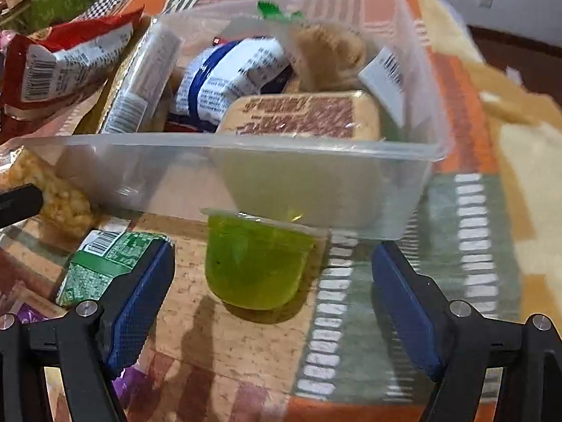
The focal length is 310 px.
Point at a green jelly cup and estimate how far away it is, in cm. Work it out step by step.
Pixel: (256, 262)
Opposite edges: (205, 253), (302, 278)
Apparent size = √((302 - 205)² + (278 - 253)²) = 100 px
Physical size ≈ 4.2 cm
Distance from the camera = focal length × physical size / apparent size = 310 × 4.2 / 100 = 13.0 cm
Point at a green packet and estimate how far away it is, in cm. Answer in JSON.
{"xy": [105, 262], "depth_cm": 13.9}
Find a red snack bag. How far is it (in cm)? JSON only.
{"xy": [55, 71], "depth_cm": 13.6}
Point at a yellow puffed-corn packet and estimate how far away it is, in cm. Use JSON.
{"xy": [50, 196], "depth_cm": 15.4}
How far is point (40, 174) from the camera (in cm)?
14.8
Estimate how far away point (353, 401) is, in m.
0.095
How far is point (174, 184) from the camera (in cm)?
14.6
